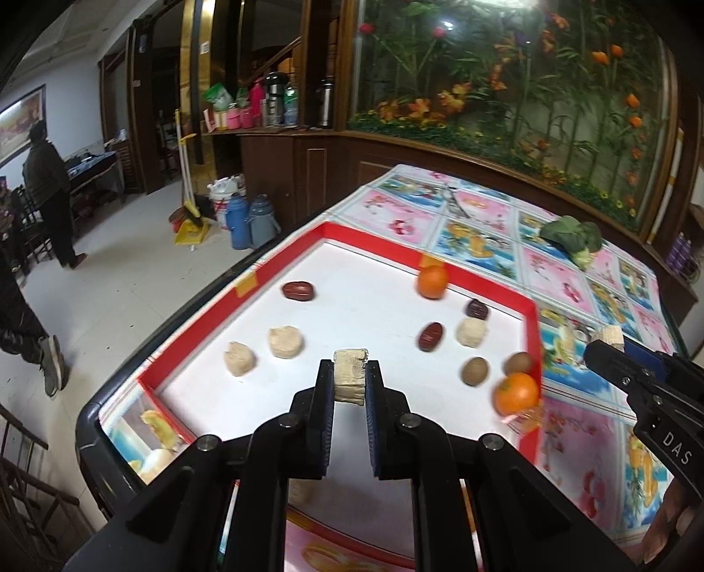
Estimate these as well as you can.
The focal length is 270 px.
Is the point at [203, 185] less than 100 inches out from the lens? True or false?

True.

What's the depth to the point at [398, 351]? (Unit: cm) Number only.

20.3

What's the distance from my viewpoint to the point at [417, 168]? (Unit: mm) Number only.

572

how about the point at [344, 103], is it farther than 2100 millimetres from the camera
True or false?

False.

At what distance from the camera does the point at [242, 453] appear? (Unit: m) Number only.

0.064

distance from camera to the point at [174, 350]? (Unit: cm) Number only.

16.1

